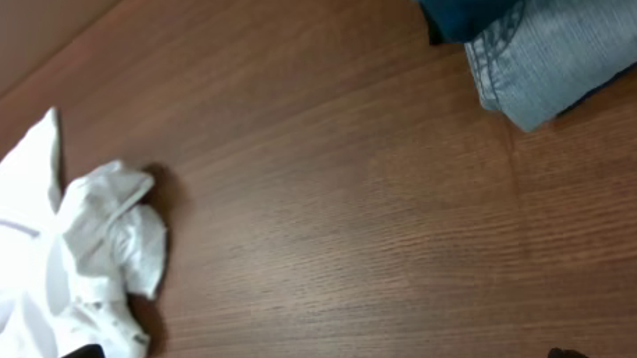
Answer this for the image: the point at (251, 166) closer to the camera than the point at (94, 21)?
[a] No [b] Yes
[b] Yes

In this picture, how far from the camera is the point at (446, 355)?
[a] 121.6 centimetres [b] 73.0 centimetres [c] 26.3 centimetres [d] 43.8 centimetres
[c] 26.3 centimetres

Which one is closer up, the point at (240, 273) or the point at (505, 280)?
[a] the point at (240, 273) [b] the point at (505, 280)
[b] the point at (505, 280)

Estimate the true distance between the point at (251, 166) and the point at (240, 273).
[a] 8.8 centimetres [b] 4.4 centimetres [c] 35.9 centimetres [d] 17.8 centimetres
[a] 8.8 centimetres

